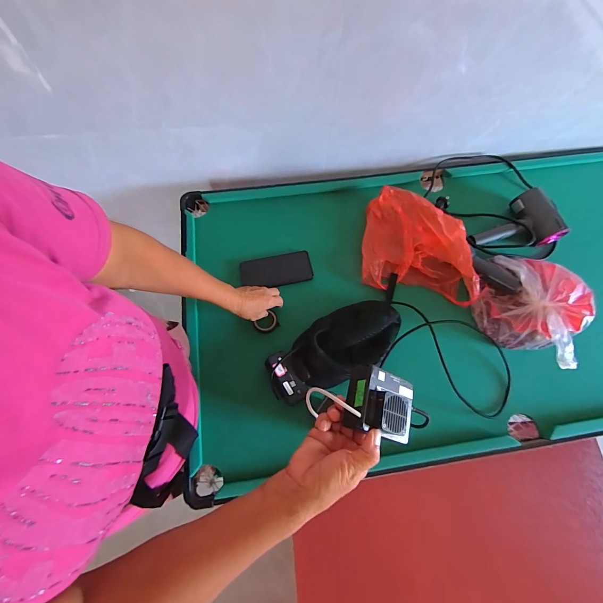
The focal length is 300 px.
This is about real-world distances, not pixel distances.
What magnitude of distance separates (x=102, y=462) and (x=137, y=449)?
3.7cm

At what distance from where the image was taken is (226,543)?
0.276 metres

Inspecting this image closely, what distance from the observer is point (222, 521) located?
29.2 centimetres

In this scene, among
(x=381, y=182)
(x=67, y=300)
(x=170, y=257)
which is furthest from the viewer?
(x=381, y=182)

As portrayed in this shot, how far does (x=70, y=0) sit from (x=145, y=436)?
0.632 meters

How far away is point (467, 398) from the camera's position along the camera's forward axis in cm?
60.3

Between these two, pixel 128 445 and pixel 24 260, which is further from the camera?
pixel 128 445

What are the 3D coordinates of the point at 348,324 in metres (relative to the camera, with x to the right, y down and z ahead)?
(0.096, 0.047, 0.622)

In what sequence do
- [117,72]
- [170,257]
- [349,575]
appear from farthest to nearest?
[349,575] > [117,72] > [170,257]

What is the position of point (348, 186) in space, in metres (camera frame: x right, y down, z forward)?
(0.121, -0.296, 0.775)

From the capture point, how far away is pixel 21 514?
18.9 centimetres

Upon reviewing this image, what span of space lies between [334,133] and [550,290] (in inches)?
22.41

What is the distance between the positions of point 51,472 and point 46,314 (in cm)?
10.8

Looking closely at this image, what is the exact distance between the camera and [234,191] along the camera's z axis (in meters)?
0.752

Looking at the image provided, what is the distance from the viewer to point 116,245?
35.4 cm

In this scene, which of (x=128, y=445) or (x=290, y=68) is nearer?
(x=128, y=445)

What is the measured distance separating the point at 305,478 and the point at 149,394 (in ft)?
0.582

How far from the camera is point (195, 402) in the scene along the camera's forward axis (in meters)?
0.461

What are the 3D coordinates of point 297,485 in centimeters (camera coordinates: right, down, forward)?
(-0.4, 18.8, 30.7)

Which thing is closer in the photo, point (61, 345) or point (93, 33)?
point (61, 345)

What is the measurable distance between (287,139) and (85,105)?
15.54 inches

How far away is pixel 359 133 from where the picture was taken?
679mm

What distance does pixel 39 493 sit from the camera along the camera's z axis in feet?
0.654
